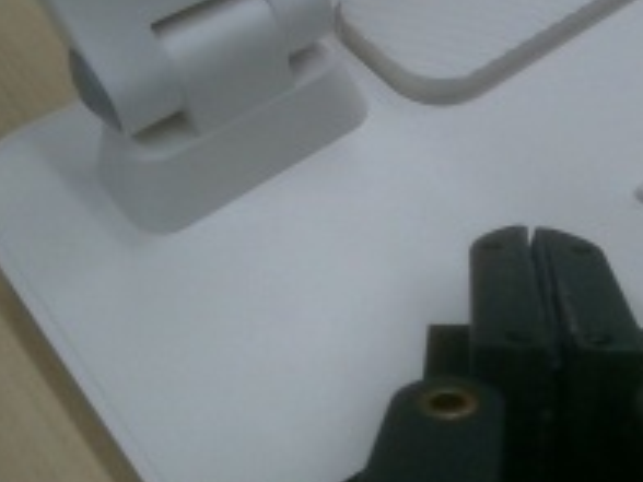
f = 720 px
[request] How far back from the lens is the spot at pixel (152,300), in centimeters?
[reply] Around 12.1 centimeters
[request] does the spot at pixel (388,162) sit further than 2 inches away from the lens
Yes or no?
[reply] Yes
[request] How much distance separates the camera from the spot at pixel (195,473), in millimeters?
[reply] Around 105 millimeters
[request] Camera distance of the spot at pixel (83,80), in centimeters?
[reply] Around 11.3 centimeters
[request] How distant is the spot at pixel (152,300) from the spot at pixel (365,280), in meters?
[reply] Around 0.034 meters
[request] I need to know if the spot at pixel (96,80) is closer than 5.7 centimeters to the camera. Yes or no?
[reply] No
